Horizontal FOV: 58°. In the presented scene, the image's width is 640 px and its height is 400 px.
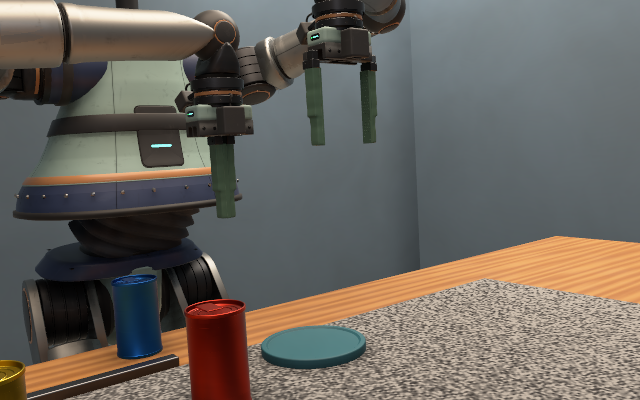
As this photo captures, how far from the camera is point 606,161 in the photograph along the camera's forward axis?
162.2 centimetres

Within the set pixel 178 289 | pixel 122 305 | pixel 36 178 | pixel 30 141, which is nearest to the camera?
pixel 122 305

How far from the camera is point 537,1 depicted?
1.739 m

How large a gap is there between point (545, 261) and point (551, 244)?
0.170 metres

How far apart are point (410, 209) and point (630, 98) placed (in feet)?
3.561

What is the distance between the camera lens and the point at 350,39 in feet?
2.391

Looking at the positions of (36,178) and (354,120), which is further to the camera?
(354,120)

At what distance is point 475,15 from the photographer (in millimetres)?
1916

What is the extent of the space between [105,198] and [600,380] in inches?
28.26

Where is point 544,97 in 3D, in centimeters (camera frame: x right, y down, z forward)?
(68.0, -31.1, 175.1)

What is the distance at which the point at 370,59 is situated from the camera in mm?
778

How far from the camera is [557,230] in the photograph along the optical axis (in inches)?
69.23

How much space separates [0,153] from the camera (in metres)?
1.524

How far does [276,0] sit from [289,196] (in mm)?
696

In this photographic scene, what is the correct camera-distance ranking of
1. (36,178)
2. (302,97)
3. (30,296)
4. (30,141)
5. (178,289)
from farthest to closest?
1. (302,97)
2. (30,141)
3. (178,289)
4. (30,296)
5. (36,178)

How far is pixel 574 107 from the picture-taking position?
1.680 metres

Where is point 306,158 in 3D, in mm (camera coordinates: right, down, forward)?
(-50, -154, 2142)

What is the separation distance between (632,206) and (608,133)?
212mm

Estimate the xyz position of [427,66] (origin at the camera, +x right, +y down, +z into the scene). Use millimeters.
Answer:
(390, -485, 2098)

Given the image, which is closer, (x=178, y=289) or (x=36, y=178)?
(x=36, y=178)

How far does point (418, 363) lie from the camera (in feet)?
1.720

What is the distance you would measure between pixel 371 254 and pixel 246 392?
1.932 meters
